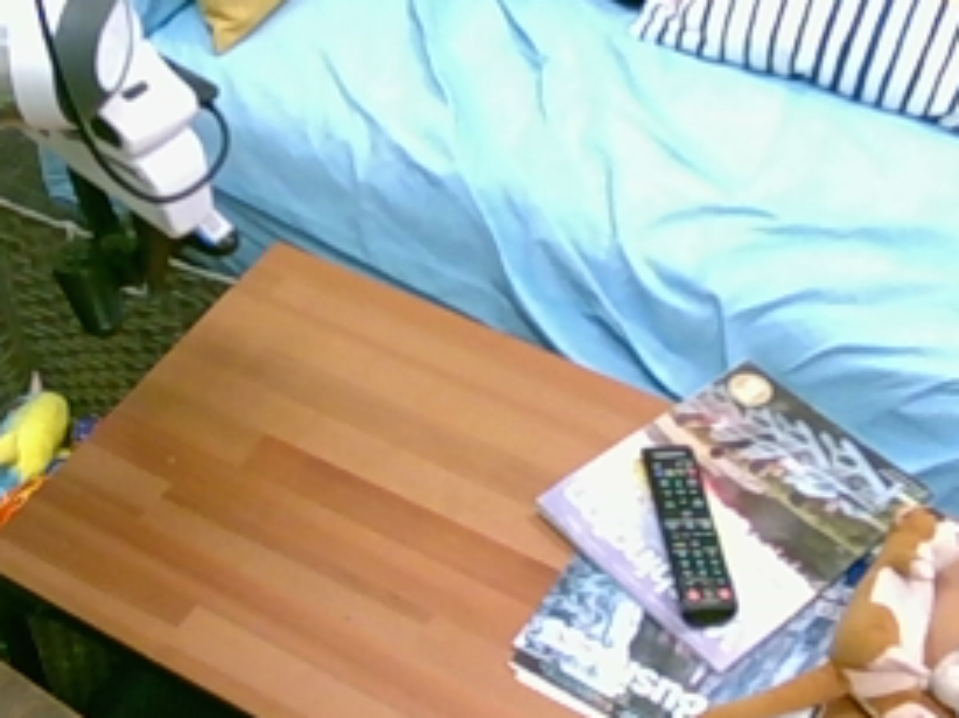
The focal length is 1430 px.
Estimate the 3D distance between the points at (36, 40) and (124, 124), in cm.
12.5
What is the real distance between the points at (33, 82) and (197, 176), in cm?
17.1
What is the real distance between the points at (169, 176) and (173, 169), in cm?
0.5
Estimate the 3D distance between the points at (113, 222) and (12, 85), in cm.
29.0
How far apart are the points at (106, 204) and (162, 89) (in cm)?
17.1
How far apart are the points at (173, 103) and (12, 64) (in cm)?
14.8
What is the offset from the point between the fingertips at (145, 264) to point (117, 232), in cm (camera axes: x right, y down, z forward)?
-2.2, -2.5, -0.5
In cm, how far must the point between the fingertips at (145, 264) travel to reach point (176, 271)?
3.6
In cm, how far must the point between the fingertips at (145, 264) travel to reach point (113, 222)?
4.3
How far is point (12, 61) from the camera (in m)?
0.862
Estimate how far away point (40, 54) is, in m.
0.860
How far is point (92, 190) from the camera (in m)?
1.129
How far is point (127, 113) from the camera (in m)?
0.978
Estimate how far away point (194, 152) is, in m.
1.003
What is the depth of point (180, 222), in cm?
102.3
